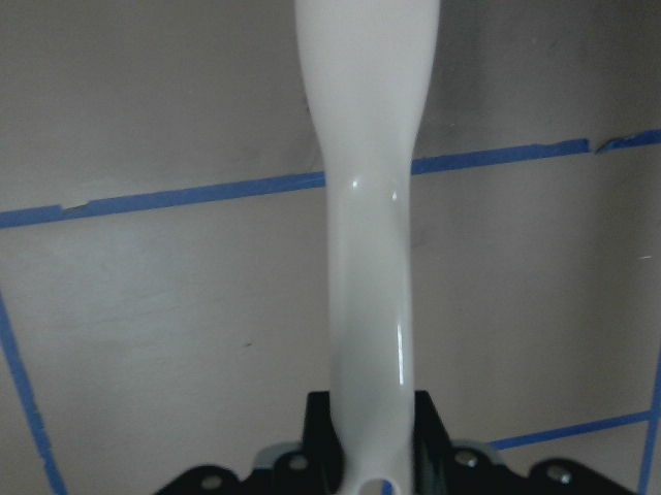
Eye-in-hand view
i need the depth for the spot at pixel (564, 380)
Round it.
Answer: about 0.39 m
Under 0.4 m from the camera, the spot at pixel (576, 47)? Return a boolean.
Answer: true
Report the depth value at the spot at pixel (403, 353). Round it.
Answer: about 0.14 m
How much distance separates the camera from the spot at pixel (180, 60)? Round it.
Answer: about 0.27 m
Distance, the spot at pixel (403, 353) to the spot at pixel (558, 126)? Round it.
Answer: about 0.25 m
Tell which is farther away: the spot at pixel (558, 126) or the spot at pixel (233, 41).
Answer: the spot at pixel (558, 126)
